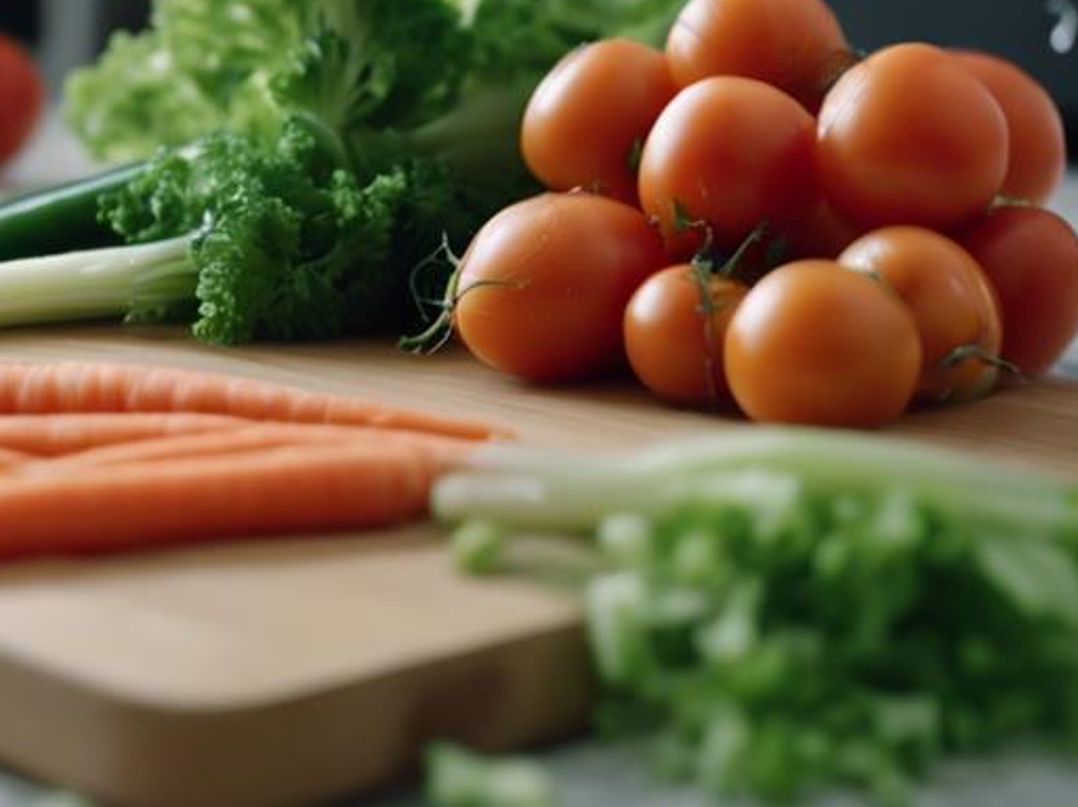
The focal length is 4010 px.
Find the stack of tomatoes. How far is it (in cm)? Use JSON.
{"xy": [784, 219], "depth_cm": 106.4}
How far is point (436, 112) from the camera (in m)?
1.23
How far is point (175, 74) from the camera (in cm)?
132.5
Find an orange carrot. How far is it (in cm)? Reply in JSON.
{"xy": [104, 391], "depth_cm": 101.5}
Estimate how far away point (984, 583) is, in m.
0.83
